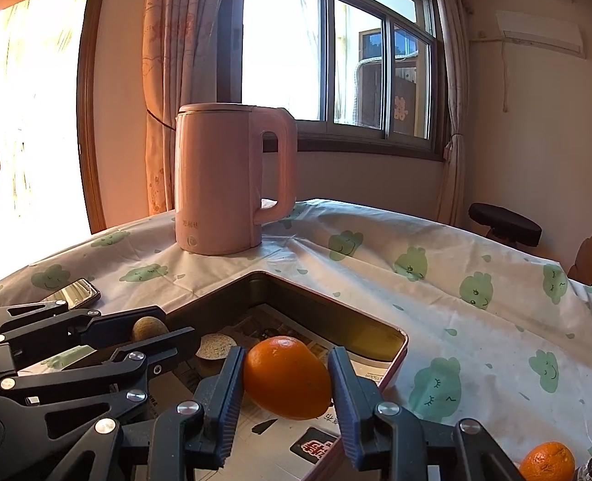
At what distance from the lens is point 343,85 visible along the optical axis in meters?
1.439

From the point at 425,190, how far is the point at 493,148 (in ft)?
2.626

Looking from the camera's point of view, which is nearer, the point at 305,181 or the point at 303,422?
the point at 303,422

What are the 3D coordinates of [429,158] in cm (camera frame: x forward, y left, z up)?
(189.7, -99.6, 64.7)

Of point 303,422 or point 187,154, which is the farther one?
point 187,154

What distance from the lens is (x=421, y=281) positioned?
31.3cm

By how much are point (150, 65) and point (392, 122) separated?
4.867ft

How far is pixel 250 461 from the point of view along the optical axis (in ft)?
0.408

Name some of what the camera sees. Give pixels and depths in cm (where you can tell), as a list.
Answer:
- window (327,48)
- pink kettle (232,180): 36.8 cm
- tabletop (441,286): 31.0 cm

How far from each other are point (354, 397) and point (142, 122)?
1.058 meters

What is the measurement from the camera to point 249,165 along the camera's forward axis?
0.373m

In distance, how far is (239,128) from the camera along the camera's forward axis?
345mm

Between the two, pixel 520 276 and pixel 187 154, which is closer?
pixel 520 276

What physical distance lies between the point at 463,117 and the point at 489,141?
1.129 ft

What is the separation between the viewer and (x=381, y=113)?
5.453 feet

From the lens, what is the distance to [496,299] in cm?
27.2

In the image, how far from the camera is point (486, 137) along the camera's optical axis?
6.174 feet

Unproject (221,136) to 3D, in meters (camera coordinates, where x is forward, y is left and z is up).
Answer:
(0.342, 0.094, 0.138)
